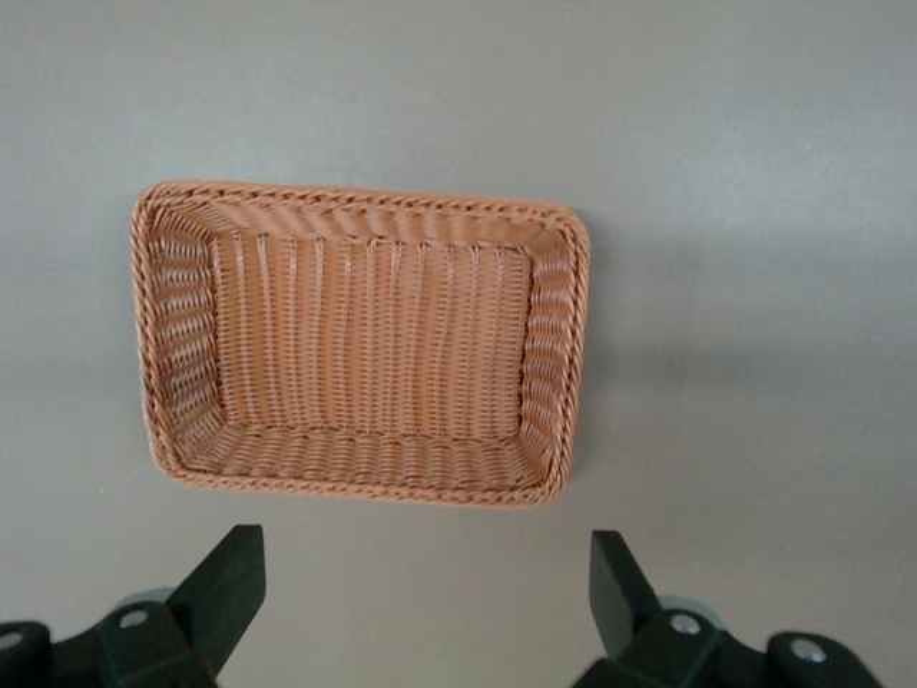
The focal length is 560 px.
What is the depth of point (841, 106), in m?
0.450
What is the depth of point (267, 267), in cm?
47.3
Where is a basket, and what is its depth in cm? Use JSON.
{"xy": [354, 343], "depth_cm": 48.9}
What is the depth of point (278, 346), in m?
0.489
